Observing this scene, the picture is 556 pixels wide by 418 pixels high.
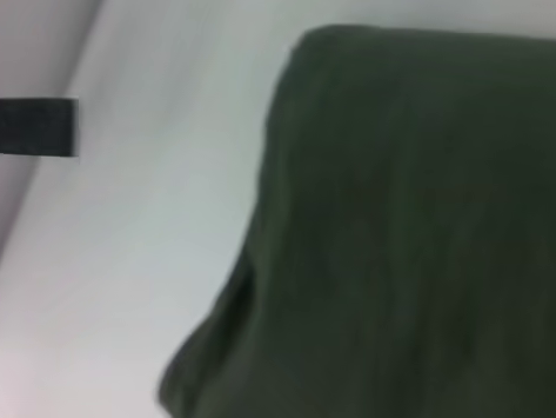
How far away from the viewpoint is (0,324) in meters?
0.61

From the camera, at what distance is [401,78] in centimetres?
30.3

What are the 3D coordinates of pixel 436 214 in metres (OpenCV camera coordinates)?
(0.061, 0.002, 0.272)

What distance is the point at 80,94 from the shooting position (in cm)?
62.1

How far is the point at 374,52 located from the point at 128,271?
23.2cm

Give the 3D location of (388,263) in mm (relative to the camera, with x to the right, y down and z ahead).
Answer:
(44, 22, 282)

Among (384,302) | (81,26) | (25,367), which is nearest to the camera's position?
(384,302)

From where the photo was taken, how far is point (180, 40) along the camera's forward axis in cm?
50.4

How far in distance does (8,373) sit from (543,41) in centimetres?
47.2

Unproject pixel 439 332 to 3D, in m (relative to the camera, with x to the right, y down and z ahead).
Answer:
(0.057, 0.044, 0.254)

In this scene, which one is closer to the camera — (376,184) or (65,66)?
(376,184)

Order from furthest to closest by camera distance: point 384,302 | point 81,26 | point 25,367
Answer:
point 81,26
point 25,367
point 384,302

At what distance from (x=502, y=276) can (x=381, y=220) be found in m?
0.06

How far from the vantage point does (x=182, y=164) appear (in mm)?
451

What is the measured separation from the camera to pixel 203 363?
34.6 centimetres

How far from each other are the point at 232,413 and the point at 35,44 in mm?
449

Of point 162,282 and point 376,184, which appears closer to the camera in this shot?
point 376,184

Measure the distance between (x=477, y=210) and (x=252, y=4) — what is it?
23.9 centimetres

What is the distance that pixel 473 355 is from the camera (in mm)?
241

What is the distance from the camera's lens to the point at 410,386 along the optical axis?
9.90 inches

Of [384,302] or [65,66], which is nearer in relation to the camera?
[384,302]

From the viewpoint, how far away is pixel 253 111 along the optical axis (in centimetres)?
40.7

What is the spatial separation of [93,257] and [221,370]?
0.21 metres
